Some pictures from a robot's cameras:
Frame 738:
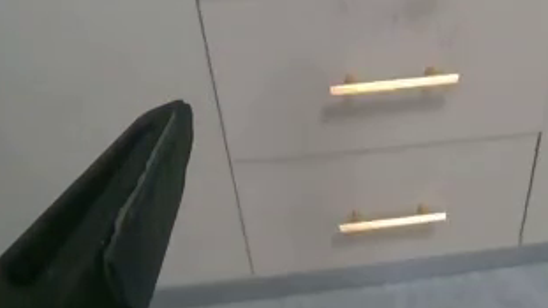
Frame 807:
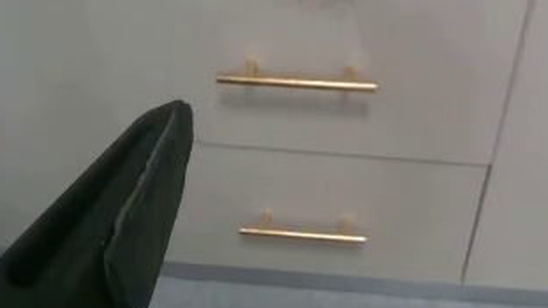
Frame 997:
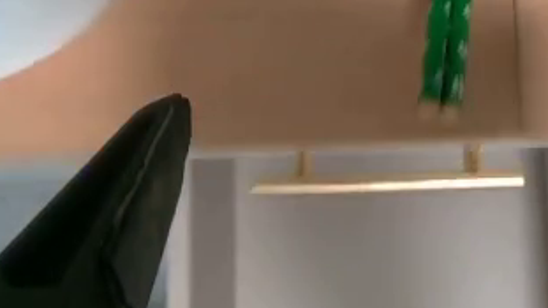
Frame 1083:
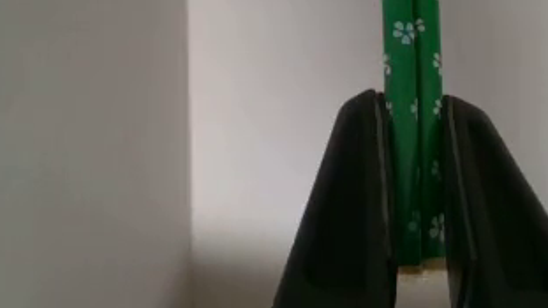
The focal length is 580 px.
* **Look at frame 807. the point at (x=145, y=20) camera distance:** 0.536 metres
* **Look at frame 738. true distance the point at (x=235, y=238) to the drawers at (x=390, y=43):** 0.340 metres
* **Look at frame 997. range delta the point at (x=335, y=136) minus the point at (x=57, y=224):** 0.098 metres
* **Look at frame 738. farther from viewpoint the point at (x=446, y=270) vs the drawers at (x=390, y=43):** the point at (x=446, y=270)
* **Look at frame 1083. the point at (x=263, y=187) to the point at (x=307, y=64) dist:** 0.065 metres
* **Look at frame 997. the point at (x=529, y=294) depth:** 0.536 metres
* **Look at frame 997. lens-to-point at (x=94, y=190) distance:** 0.100 metres
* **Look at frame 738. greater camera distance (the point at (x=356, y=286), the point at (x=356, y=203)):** the point at (x=356, y=286)
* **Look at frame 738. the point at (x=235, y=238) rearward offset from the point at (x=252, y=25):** 0.183 metres
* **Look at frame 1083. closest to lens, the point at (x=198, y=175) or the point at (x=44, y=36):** the point at (x=44, y=36)
